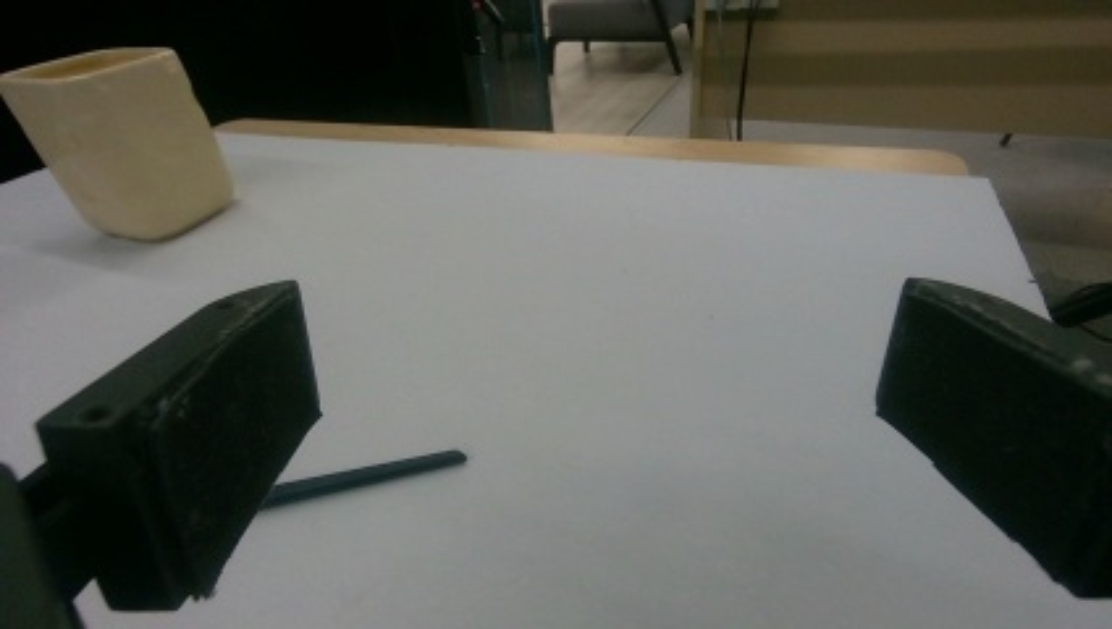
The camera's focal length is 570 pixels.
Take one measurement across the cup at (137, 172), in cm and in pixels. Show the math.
True size ≈ 13.7 cm
Edge pixels: (80, 57), (170, 237)
Size in pixels = √((170 − 80)² + (237 − 57)²) = 201 px
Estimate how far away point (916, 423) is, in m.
0.08
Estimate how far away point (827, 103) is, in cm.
142.5
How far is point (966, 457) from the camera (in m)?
0.08
